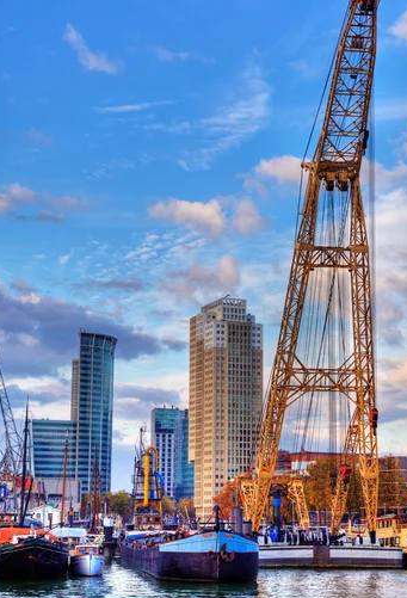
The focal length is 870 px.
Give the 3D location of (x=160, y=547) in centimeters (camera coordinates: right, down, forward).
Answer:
(-308, 1782, 6240)

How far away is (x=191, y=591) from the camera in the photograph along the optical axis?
53940 mm

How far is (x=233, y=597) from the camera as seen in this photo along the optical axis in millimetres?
51222

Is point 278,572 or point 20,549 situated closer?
point 20,549

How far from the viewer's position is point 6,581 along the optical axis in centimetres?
6113

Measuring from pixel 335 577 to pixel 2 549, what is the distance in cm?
2678

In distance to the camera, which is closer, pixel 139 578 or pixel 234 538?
pixel 234 538

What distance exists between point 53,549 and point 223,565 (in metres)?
12.9

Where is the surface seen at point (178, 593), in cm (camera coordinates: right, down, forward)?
(-153, 1804, 5311)

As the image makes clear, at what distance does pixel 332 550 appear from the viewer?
79090 millimetres

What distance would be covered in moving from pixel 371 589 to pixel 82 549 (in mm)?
29363

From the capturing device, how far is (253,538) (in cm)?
6435

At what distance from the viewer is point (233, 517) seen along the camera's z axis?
77765 mm

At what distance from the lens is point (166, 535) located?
225 feet

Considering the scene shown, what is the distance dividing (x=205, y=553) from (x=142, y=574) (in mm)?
16624

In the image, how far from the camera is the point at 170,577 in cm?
6050

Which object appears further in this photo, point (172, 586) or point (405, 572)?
point (405, 572)

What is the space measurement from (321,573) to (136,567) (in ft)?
54.2

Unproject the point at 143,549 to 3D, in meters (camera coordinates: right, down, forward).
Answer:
(-4.96, 20.85, 72.30)

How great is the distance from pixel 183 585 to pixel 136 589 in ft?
11.5

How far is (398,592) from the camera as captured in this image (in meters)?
56.4
